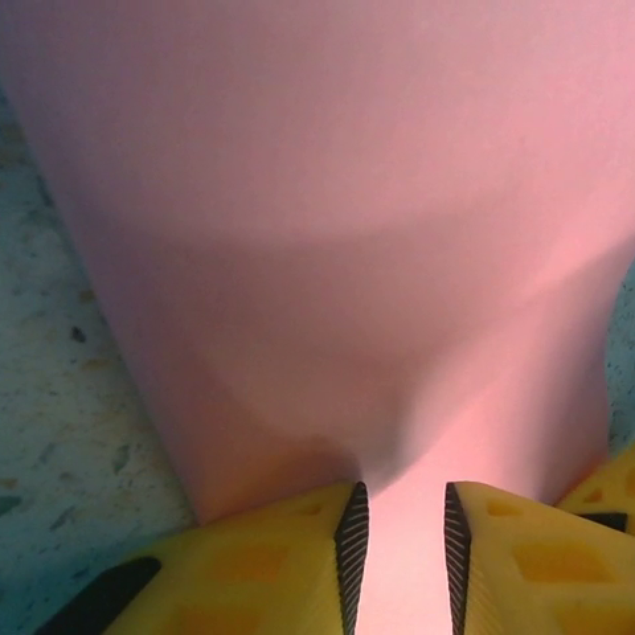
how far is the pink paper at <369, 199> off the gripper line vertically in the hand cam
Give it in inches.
2 inches up in the wrist view.
